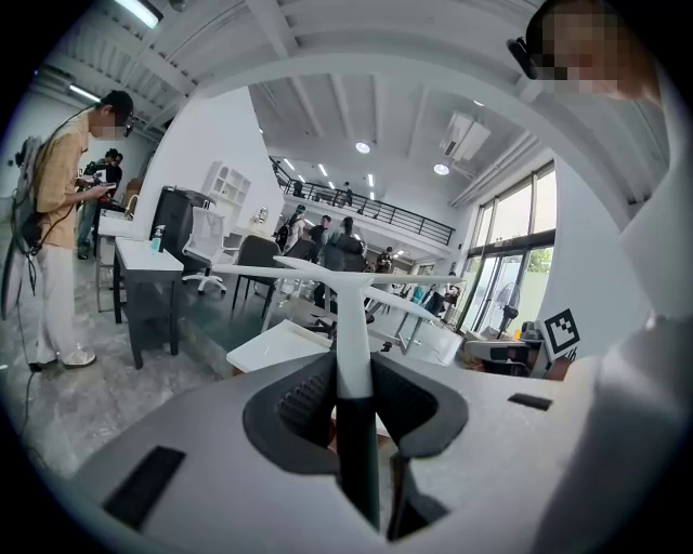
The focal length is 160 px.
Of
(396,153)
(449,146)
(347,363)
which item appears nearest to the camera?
(347,363)

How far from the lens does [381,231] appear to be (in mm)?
6214

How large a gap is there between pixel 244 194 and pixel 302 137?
4.882 metres

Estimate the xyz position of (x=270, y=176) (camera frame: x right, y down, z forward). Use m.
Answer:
(-2.154, -2.678, 3.833)

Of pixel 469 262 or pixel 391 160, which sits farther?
pixel 391 160

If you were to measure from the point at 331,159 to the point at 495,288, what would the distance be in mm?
7907

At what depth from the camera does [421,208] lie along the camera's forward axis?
6179 mm

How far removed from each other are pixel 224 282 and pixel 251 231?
2431mm

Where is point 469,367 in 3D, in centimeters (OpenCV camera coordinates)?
(191.5, 148.4, 203.5)

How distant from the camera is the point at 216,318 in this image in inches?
47.04

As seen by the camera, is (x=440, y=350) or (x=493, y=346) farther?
(x=440, y=350)

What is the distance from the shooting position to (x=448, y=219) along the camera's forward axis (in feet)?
19.687

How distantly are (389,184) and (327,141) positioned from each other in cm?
331.9

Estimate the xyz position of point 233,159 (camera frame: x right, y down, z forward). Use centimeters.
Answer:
(-237.4, -236.8, 252.5)

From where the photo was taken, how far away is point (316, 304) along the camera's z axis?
4.752 ft

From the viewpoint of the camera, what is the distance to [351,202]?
21.782 ft

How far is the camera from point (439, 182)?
5727 millimetres

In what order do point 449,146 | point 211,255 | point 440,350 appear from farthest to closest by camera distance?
1. point 449,146
2. point 440,350
3. point 211,255

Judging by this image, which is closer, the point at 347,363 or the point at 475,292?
the point at 347,363

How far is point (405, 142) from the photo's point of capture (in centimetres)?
494.5

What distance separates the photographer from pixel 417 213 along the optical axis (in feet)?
20.405

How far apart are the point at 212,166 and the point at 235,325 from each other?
10.283ft

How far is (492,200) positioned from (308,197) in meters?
7.251
